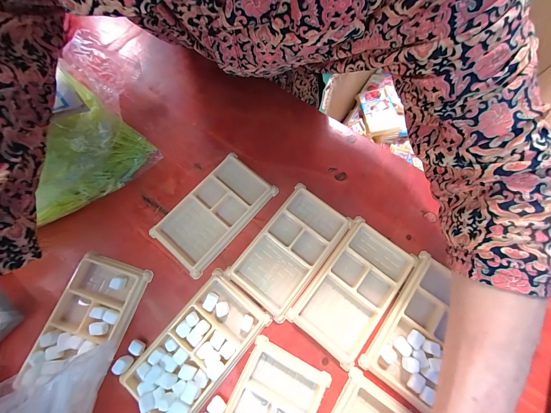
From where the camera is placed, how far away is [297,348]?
25.3cm

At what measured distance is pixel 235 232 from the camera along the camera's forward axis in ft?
0.94

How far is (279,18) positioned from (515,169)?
199 millimetres

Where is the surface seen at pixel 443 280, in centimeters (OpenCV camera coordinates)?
(17.8, 7.8, 26.4)

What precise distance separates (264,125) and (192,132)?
0.317 ft

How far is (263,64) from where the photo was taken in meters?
0.25

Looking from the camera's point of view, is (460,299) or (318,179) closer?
(460,299)

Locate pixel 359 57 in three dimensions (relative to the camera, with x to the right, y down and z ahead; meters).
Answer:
(0.079, -0.141, 0.236)

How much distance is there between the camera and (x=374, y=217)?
0.29m

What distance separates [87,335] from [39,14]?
0.28 m

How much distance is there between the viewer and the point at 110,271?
27.7 centimetres

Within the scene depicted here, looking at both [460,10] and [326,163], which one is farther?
[326,163]

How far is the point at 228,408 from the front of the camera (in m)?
0.23

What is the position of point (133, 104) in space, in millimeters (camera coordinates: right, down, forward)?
(-196, -140, 344)

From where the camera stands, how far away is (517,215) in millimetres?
169

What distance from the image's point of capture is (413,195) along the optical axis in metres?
0.30

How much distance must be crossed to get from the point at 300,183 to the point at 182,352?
220 millimetres

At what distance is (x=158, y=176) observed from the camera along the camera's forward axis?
12.40 inches

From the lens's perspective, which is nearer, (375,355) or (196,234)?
(375,355)

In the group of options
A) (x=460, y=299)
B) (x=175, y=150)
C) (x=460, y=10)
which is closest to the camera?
(x=460, y=10)

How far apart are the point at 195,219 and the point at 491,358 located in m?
0.29

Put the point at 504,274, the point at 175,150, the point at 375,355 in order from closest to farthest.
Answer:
the point at 504,274 → the point at 375,355 → the point at 175,150

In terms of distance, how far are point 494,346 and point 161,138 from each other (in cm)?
38.7
